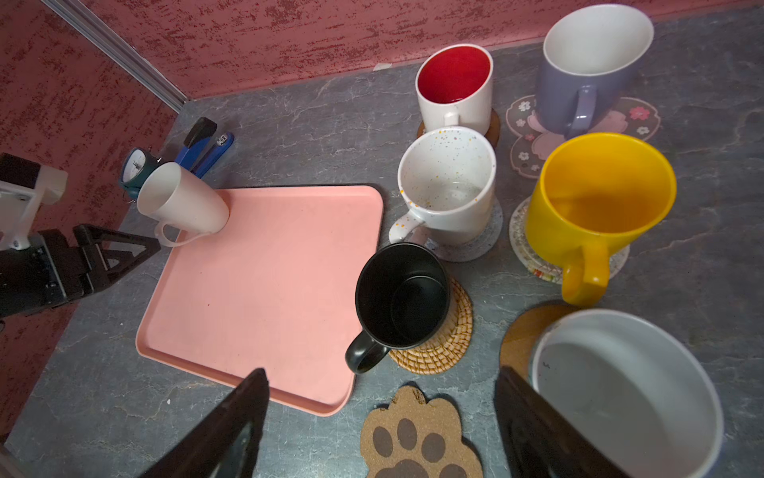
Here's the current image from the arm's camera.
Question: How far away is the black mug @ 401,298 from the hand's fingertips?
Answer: 8.5in.

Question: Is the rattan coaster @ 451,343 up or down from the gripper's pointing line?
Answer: Down.

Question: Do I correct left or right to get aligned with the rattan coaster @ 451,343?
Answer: Right.

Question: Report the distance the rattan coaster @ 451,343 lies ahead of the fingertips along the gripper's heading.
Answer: 5.5in.

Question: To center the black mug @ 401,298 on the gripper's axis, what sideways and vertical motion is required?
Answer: Right: 1.2in and down: 4.5in.

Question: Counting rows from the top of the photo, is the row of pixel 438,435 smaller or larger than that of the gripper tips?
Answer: Larger.

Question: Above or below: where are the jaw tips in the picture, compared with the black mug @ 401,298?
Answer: Below.

